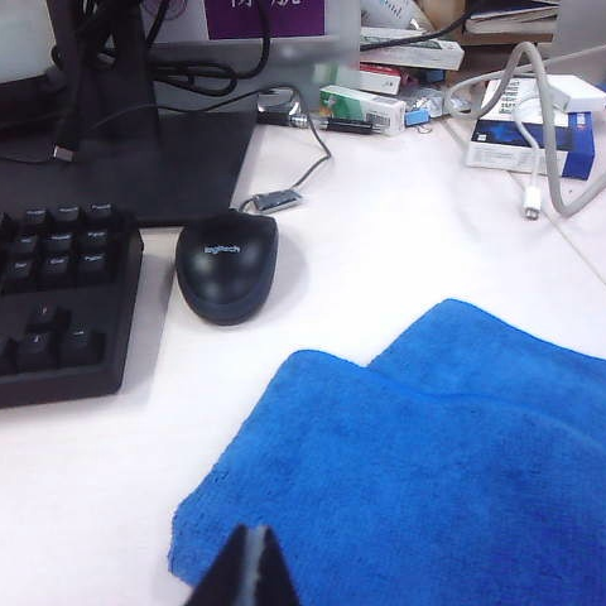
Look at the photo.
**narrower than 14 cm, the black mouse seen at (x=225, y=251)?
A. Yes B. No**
A. Yes

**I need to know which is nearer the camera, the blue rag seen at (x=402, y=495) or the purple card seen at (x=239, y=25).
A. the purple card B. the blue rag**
B. the blue rag

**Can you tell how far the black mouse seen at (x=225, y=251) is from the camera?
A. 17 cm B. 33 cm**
B. 33 cm

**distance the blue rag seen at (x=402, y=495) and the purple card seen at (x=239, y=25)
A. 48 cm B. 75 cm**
A. 48 cm

